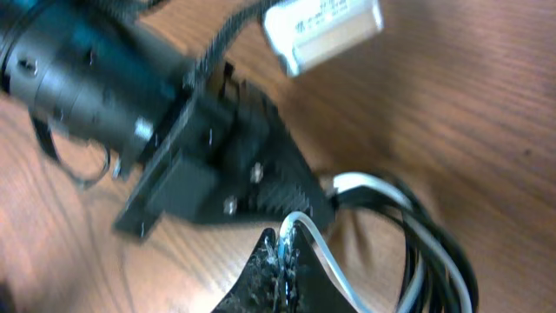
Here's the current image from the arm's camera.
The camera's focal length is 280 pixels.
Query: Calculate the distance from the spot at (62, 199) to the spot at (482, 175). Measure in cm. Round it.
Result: My estimate is 46 cm.
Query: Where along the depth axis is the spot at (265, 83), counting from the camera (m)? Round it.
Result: The spot at (265, 83) sits about 0.29 m away.
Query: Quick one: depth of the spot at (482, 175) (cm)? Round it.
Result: The camera is 20 cm from the spot at (482, 175).
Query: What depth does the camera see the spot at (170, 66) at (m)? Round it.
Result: Around 0.12 m.
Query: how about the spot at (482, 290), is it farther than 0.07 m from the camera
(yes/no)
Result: yes
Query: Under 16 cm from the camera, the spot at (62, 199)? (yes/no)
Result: no
